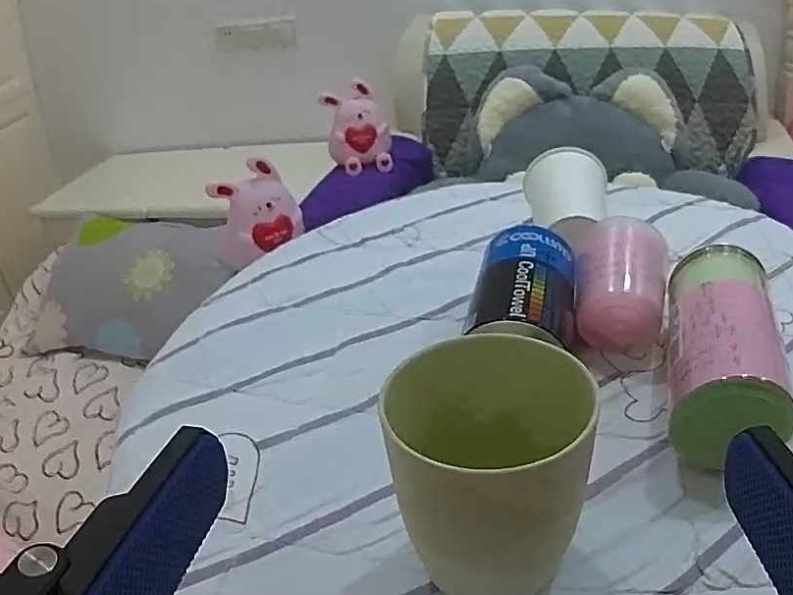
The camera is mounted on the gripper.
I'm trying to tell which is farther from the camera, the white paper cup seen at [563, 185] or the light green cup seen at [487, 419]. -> the white paper cup
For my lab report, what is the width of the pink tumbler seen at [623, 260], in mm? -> ~54 millimeters
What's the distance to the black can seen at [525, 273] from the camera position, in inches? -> ~13.7 inches
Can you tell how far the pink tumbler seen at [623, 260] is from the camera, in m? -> ~0.365 meters
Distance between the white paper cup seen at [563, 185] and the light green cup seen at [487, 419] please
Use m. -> ~0.258 meters
